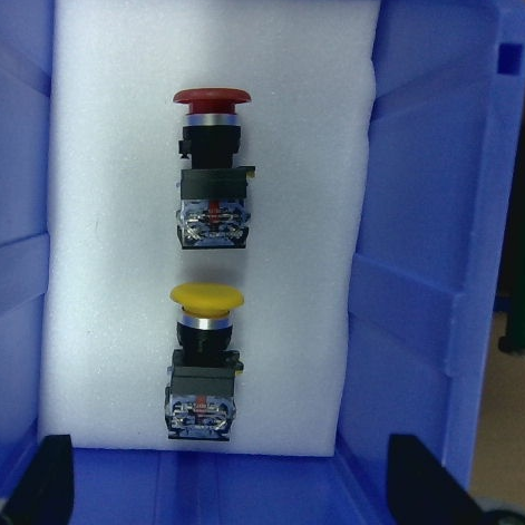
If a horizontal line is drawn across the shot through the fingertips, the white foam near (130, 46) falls above it.
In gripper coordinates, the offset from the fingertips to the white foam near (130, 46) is 4.7 cm to the left, 15.6 cm up and 12.9 cm forward.
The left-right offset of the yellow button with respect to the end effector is 0.7 cm to the left.
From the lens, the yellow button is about 25.6 cm away.
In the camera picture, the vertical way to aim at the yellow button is up.
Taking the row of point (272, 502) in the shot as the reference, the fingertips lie above it.
